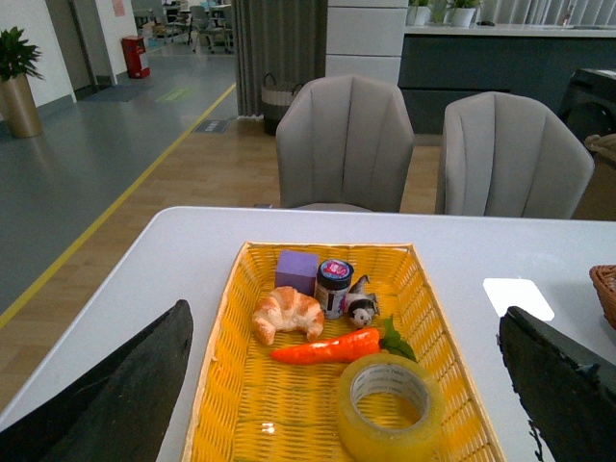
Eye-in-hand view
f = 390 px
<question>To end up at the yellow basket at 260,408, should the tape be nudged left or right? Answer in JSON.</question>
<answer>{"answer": "left"}</answer>
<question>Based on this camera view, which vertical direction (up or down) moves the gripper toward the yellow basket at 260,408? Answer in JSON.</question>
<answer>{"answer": "down"}</answer>
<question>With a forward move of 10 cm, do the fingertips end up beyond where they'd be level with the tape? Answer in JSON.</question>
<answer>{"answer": false}</answer>
